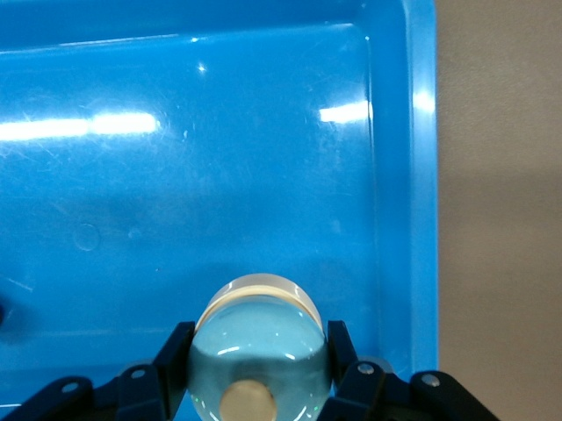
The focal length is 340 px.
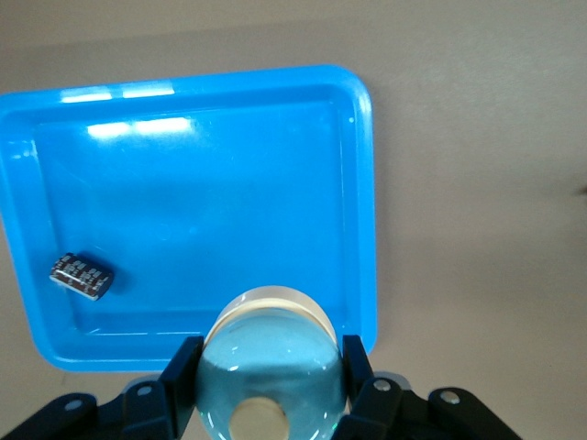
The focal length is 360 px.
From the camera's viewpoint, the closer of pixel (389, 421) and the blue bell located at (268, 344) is pixel (389, 421).
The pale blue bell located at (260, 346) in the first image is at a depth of five inches.
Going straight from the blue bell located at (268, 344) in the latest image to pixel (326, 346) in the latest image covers one inch.
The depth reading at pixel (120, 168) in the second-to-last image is eight inches.
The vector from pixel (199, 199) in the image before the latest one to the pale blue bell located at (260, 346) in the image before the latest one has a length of four inches.
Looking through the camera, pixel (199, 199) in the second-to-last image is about eight inches away.
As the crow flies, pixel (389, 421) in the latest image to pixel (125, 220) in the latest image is twelve inches.
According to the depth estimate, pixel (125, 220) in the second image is thirteen inches from the camera.
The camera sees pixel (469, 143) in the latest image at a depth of twelve inches.
